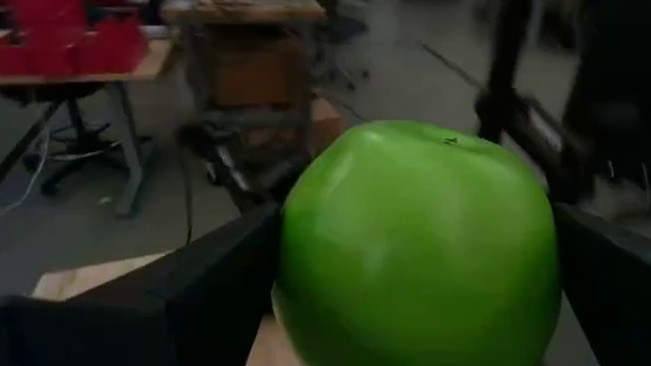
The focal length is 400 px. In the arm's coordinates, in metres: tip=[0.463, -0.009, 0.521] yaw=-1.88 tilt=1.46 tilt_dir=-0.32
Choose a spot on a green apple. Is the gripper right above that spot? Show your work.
Green apple: pixel (420, 288)
Where the gripper would land: (422, 225)
Gap right in the picture ≈ -0.003 m
Gap up in the picture ≈ -0.029 m
Picture right, in the arm's axes = (cos(yaw), sin(yaw)) = (cos(-1.88), sin(-1.88)) = (-0.304, -0.953)
Picture up, in the arm's axes = (-sin(yaw), cos(yaw)) = (0.953, -0.304)
Move = gap right · picture right + gap up · picture up = -0.003 · (-0.304, -0.953) + (-0.029) · (0.953, -0.304) = (-0.027, 0.012) m
Goal = tip + move = (0.463, -0.009) + (-0.027, 0.012) = (0.436, 0.003) m
Distance to move = √((-0.027)² + 0.012²) = 0.030 m
Lined up (within 0.02 m)? 0.030 ≥ 0.02, so no
